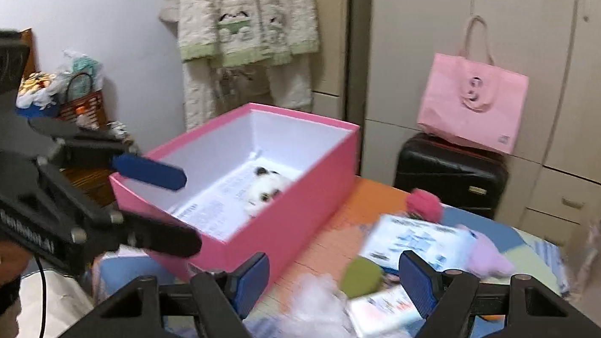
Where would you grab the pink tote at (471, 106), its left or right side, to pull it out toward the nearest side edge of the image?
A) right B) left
A) right
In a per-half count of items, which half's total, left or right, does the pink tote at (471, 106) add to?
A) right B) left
A) right
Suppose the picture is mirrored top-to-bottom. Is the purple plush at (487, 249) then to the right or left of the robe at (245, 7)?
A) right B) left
A) right
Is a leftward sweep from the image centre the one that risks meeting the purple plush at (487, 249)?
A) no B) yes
A) no
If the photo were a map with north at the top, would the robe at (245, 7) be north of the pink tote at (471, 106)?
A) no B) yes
B) yes
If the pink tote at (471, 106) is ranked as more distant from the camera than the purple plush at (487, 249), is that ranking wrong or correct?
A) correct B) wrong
A) correct
